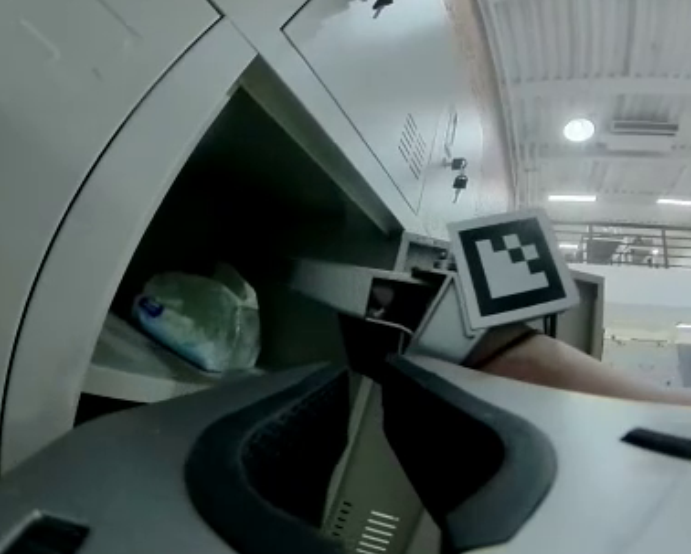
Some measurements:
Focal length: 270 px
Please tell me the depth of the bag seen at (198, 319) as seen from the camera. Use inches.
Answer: I'd say 10.6 in.
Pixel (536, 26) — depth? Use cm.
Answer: It's about 240.1 cm away.
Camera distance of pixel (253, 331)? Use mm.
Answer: It's about 294 mm away.
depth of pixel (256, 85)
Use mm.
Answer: Pixel (256, 85) sits about 152 mm away.
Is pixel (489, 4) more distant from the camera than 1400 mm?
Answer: Yes
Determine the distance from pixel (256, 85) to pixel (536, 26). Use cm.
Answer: Estimated: 491.8 cm.
